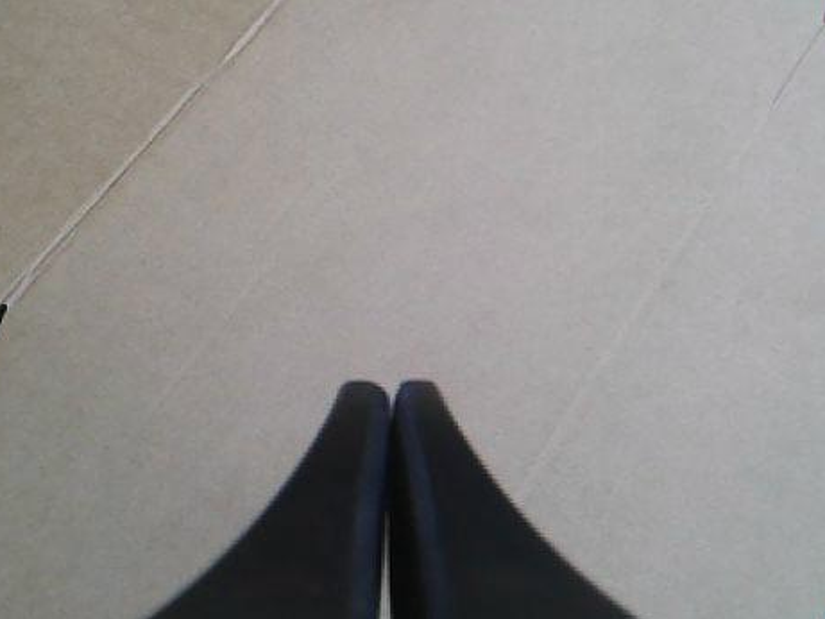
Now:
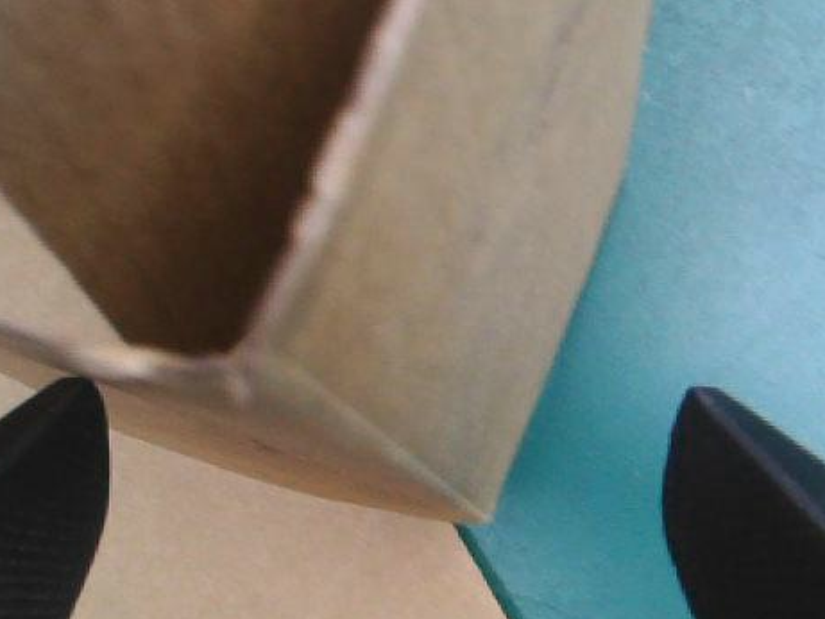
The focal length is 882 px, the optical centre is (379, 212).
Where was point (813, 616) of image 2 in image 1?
on the gripper
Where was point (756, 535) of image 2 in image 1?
on the gripper
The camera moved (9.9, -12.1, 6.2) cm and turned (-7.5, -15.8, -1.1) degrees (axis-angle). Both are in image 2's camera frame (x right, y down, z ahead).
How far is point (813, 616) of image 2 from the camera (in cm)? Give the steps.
Match in image 1: it moves with the camera, so can't triangulate
Depth by eye ~ 8.6 cm
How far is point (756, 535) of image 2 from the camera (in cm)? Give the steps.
Match in image 1: it moves with the camera, so can't triangulate
Depth by eye ~ 9.7 cm
